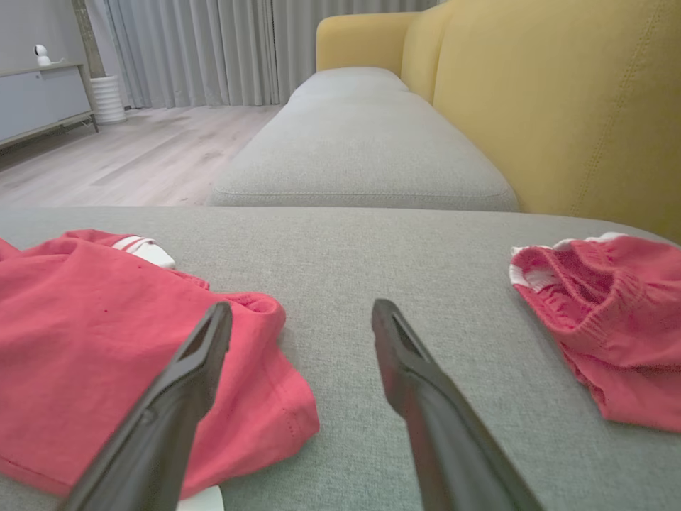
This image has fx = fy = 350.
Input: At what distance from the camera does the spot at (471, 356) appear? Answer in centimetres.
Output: about 22.8 cm
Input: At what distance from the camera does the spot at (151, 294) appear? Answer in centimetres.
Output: about 19.5 cm
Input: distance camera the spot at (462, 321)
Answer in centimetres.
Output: about 25.5 cm
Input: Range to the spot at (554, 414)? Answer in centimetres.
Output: about 19.8 cm
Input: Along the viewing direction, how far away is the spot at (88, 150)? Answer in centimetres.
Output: about 218.2 cm
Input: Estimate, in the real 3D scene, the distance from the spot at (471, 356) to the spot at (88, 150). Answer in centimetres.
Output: about 274.7 cm
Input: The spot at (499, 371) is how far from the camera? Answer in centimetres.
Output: about 22.0 cm
